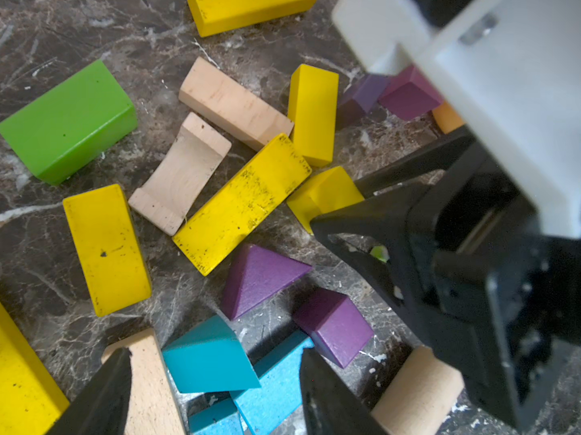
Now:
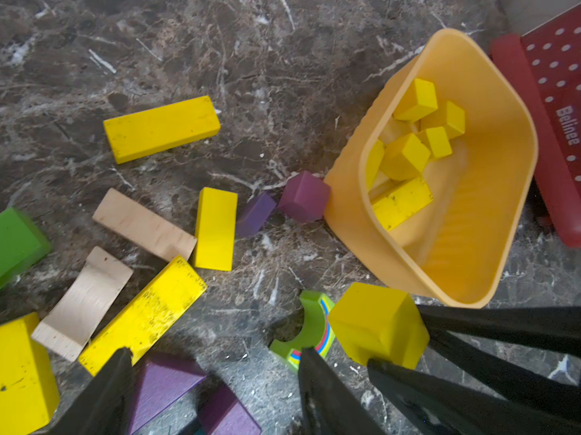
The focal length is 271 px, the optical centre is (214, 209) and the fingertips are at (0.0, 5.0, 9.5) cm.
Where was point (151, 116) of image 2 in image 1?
out of view
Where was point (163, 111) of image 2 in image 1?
out of view
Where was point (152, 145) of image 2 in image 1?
[243, 10]
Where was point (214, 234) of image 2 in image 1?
[312, 117]
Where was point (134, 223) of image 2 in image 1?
[226, 99]
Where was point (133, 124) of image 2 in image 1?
out of view
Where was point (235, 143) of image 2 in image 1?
[330, 23]
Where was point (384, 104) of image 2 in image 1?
out of view
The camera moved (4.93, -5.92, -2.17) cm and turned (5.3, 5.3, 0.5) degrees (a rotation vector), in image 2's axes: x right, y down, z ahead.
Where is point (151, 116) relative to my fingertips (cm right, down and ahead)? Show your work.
In image 1: out of view, so can't triangulate
Depth by eye ~ 21.5 cm
Right of the camera ~ -5.0 cm
Down from the camera ~ -6.9 cm
Offset = (right, down, depth) - fingertips = (-5.0, -6.9, 21.5) - (0.0, 5.0, 9.5) = (-5.0, -11.9, 12.0) cm
Is that point where the fingertips would close? no
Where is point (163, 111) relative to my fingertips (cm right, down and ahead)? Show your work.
In image 1: out of view, so can't triangulate
Depth by eye ~ 21.9 cm
Right of the camera ~ -4.1 cm
Down from the camera ~ -7.4 cm
Offset = (right, down, depth) - fingertips = (-4.1, -7.4, 21.9) - (0.0, 5.0, 9.5) = (-4.1, -12.4, 12.4) cm
Is that point where the fingertips would close? no
